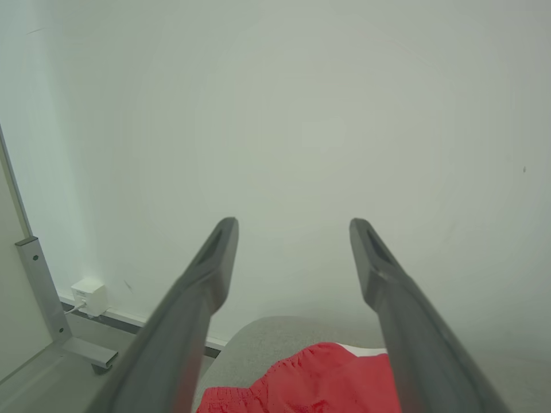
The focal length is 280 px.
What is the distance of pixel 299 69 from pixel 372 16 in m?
0.140

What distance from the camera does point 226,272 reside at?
89 millimetres

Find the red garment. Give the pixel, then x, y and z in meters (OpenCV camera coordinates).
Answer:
(311,378), at (0.040, 0.187, 0.291)

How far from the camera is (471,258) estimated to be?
485mm

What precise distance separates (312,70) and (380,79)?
11.7cm

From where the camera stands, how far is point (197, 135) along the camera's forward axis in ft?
1.965

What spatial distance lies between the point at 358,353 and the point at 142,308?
2.244 ft

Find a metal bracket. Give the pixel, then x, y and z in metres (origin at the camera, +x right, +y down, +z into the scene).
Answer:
(46, 292), at (-0.560, 0.209, 0.664)

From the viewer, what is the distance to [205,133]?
0.593 m

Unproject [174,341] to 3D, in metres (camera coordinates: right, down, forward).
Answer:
(-0.023, 0.031, 0.063)

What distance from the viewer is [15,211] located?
1.982 ft

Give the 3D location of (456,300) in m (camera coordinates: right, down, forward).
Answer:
(0.349, 0.181, 0.510)

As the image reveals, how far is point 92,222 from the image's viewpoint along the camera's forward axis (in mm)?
767

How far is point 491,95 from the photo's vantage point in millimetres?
420

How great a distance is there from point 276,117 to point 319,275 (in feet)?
1.100

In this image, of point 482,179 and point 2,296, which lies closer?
point 482,179

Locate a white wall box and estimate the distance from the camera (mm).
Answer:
(89, 295), 788 mm

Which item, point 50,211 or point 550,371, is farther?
point 50,211

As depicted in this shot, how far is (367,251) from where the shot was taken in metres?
0.091
